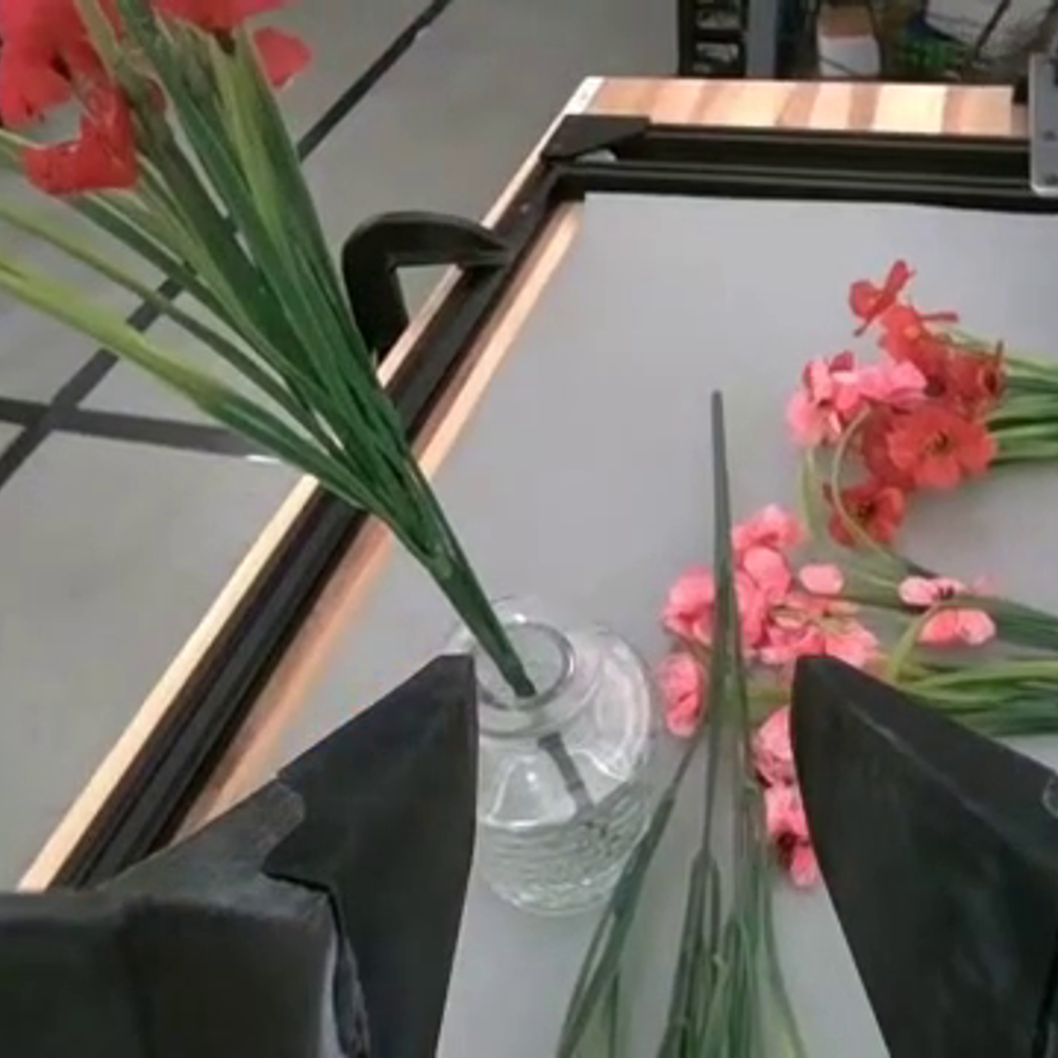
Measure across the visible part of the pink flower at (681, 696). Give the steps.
Real span ≈ 3.0 cm
Edges: (681, 653), (681, 736)
Span in pixels = 736 − 653 = 83 px
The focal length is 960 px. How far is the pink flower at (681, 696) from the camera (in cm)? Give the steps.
Distance = focal length × real span ÷ span in pixels = 960 × 3.0 ÷ 83 = 34.7 cm
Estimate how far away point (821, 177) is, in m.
0.579
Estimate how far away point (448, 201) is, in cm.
239.4
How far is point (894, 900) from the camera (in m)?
0.081
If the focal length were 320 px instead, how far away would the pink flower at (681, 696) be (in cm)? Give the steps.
Distance = focal length × real span ÷ span in pixels = 320 × 3.0 ÷ 83 = 11.6 cm
